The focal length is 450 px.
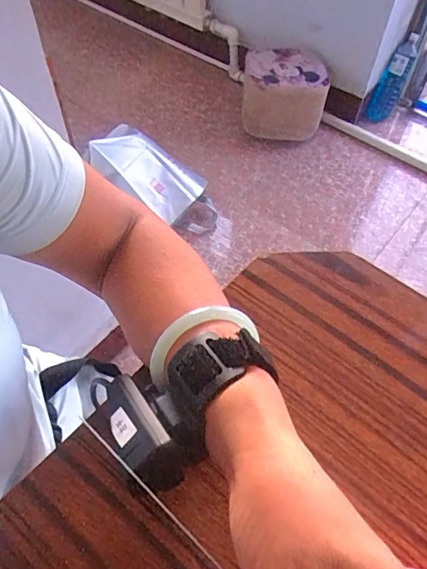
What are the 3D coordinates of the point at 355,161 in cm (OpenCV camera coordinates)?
(50.0, -43.3, 158.7)

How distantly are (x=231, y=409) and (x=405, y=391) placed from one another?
15.9cm

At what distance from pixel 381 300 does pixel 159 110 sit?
163.3cm

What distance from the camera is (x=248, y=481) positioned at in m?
0.192

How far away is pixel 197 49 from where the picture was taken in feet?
6.158

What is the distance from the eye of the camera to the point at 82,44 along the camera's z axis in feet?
6.596

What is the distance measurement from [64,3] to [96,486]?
7.697ft

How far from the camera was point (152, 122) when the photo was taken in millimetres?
1766

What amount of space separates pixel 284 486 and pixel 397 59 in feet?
5.776

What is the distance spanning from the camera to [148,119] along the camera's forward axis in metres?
1.773

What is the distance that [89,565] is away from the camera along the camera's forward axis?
0.251 meters

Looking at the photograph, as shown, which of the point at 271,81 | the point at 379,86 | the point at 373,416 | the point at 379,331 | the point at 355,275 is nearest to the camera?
the point at 373,416

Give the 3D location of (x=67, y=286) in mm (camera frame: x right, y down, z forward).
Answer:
(-252, 4, 786)

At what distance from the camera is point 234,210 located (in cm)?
144.6

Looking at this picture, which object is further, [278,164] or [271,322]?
[278,164]

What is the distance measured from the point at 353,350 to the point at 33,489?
230 millimetres

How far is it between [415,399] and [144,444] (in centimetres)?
18.9

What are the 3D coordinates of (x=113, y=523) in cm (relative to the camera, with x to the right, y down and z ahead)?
(-5.8, 13.9, 26.3)

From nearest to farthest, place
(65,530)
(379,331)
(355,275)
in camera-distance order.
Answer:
(65,530) < (379,331) < (355,275)

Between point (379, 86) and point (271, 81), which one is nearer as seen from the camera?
point (271, 81)

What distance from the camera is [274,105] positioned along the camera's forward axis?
149.1 centimetres

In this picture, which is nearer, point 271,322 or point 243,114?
point 271,322

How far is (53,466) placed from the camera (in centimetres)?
27.9
